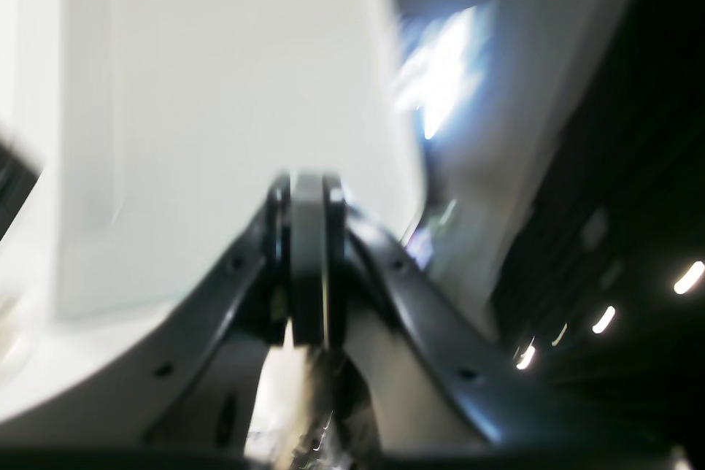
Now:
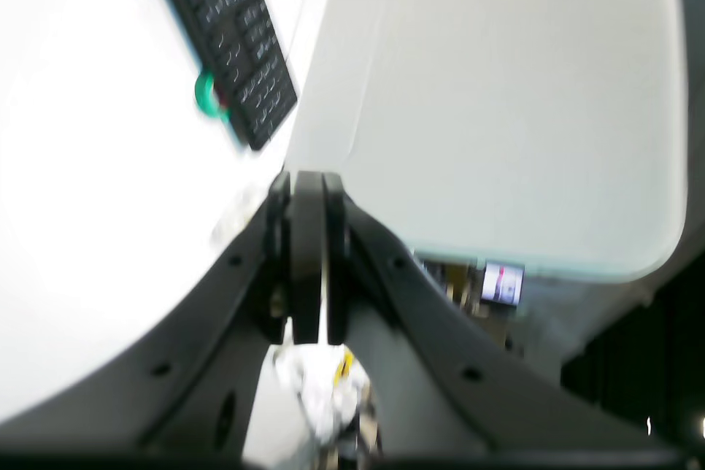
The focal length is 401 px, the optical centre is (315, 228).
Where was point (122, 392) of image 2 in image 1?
on the gripper
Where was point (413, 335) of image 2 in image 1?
on the gripper
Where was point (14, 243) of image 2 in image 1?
out of view
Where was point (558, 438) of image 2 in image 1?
on the gripper
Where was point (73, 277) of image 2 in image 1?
out of view
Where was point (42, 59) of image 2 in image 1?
out of view
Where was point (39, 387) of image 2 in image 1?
out of view
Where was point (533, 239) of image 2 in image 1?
hidden
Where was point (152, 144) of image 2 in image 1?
out of view
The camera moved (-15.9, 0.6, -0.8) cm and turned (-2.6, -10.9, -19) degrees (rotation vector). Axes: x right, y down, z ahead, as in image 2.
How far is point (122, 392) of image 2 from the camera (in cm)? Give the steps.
Match in image 1: it moves with the camera, so can't triangulate
Estimated depth ≈ 5.3 cm
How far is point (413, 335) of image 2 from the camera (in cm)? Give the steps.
Match in image 1: it moves with the camera, so can't triangulate
Estimated depth ≈ 6.5 cm
